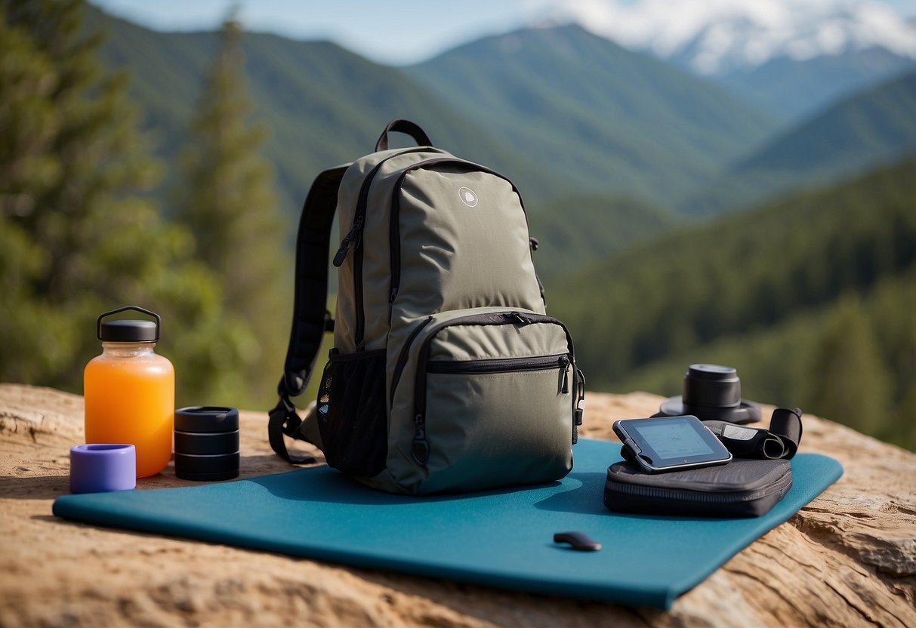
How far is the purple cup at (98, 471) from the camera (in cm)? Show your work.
Edges: (69, 468), (136, 468)
Physical span: about 17.0 cm
Span in pixels = 136 - 69 = 67 px
Focal length: about 810 px
Depth = focal length * physical span / span in pixels = 810 * 17.0 / 67 = 205.5 cm
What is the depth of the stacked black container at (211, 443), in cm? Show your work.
Edges: (206, 406), (206, 481)
Physical span: about 22.2 cm
Span in pixels = 481 - 406 = 75 px
Depth = focal length * physical span / span in pixels = 810 * 22.2 / 75 = 239.8 cm
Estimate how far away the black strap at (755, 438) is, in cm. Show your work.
Edges: (703, 422), (801, 422)
Physical span: about 29.7 cm
Span in pixels = 801 - 703 = 98 px
Depth = focal length * physical span / span in pixels = 810 * 29.7 / 98 = 245.5 cm
